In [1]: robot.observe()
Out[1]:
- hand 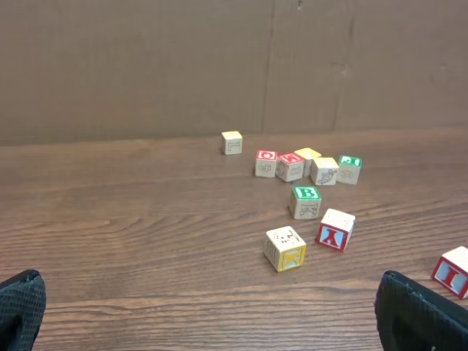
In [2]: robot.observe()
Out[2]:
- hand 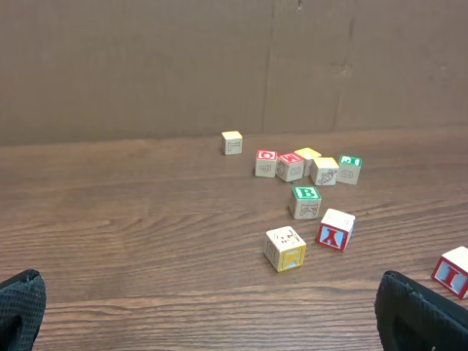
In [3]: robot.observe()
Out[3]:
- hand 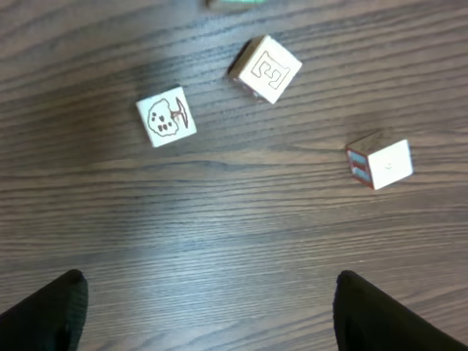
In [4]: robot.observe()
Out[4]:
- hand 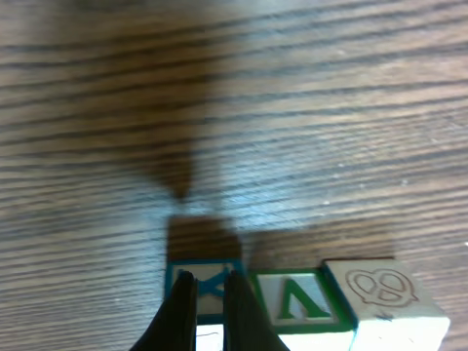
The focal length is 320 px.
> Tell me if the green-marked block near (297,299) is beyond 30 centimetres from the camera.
no
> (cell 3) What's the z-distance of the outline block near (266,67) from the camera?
19.7 centimetres or so.
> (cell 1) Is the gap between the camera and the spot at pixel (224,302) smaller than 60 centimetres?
yes
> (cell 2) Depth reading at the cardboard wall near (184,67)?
About 55.1 centimetres from the camera.
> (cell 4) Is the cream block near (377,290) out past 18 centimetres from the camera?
no
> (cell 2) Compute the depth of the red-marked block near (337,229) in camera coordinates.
The camera is 34.1 centimetres from the red-marked block near (337,229).
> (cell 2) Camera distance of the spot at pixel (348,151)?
It's 56.0 centimetres away.
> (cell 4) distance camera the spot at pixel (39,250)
Roughly 10.9 centimetres from the viewpoint.
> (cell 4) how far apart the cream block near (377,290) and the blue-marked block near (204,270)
The distance is about 6.2 centimetres.
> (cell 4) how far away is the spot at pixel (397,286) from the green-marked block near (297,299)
approx 3.6 centimetres
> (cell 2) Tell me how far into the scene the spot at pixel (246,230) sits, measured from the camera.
About 37.2 centimetres from the camera.
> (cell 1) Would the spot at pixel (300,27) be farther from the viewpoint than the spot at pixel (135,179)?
yes
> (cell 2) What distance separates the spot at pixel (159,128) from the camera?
It's roughly 59.9 centimetres from the lens.
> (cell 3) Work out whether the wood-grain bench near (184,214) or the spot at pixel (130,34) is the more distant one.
The more distant is the wood-grain bench near (184,214).
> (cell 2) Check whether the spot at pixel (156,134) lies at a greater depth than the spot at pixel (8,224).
yes
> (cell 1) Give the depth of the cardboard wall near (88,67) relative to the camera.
It's roughly 52.7 centimetres from the lens.
